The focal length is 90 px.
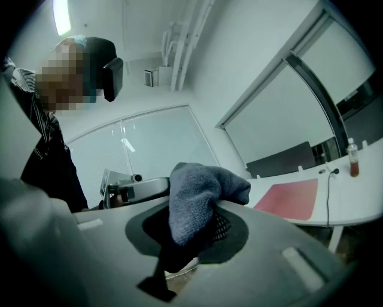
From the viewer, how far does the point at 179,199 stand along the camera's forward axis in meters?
0.07

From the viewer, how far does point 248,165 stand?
1.07m

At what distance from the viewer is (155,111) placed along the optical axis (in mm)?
1342

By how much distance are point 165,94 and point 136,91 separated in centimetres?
59.5

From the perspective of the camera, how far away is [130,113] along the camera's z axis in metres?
1.24

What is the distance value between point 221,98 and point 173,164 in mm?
1141

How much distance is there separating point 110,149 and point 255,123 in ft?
6.37

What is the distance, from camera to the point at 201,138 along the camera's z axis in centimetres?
137.4

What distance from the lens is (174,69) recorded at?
1.15m

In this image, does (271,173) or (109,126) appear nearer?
(271,173)

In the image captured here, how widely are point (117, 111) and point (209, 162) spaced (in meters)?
1.72

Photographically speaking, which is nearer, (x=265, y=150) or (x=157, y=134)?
(x=265, y=150)

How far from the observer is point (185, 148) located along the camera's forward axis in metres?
1.26

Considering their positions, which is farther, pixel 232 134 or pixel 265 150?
pixel 232 134

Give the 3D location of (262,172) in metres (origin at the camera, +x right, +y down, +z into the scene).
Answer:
(0.861, 0.243, 0.901)

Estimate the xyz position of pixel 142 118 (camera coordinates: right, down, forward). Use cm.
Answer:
(-75.3, -52.2, 125.4)

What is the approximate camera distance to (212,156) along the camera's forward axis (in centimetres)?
132.0
